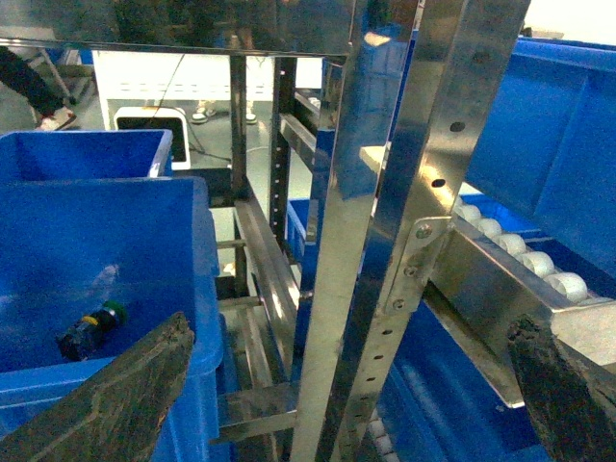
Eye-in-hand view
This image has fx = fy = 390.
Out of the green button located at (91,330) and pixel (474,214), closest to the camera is pixel (474,214).
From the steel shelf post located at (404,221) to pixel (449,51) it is 0.142 m.
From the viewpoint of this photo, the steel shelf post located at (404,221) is 0.345 m away.
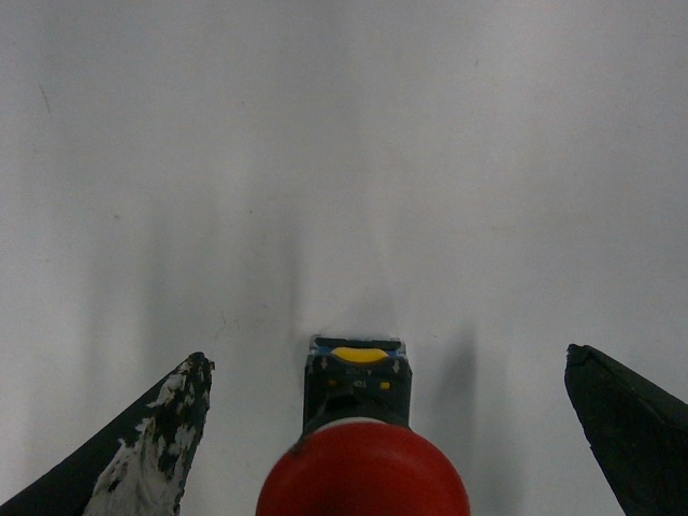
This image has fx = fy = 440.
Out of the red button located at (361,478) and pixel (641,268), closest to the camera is the red button located at (361,478).
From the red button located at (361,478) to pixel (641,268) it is 0.119 m.
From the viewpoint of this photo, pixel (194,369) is 0.089 m away.
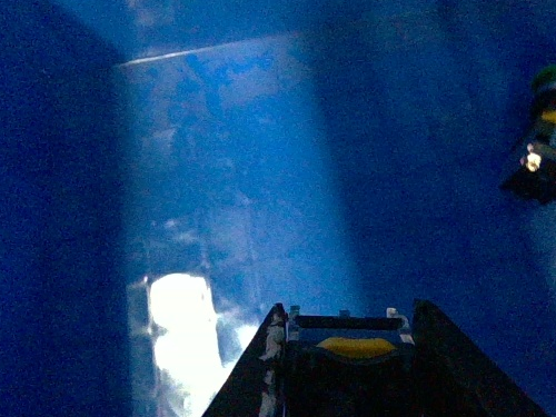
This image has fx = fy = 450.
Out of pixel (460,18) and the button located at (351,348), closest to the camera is the button located at (351,348).
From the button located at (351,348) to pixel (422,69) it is 0.262 m.
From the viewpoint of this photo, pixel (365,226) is 0.264 m away.
